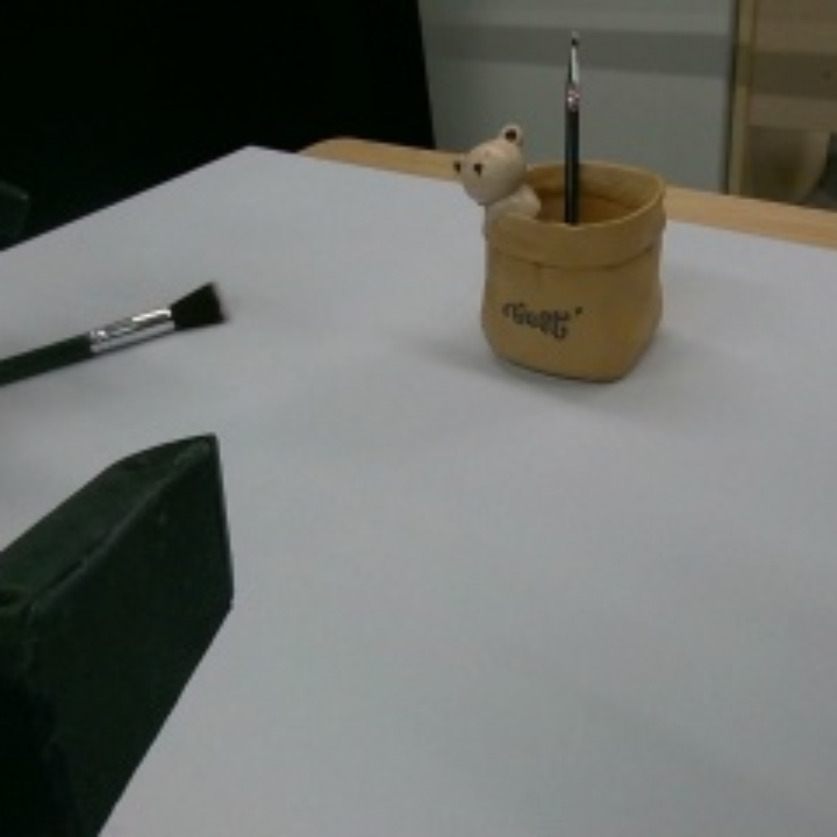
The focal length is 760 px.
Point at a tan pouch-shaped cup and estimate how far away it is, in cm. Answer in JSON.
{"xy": [573, 301], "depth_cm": 31.7}
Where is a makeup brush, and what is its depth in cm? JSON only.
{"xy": [193, 312], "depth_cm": 42.6}
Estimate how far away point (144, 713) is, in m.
0.074
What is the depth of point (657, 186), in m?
0.326
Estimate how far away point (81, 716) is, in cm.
6.5
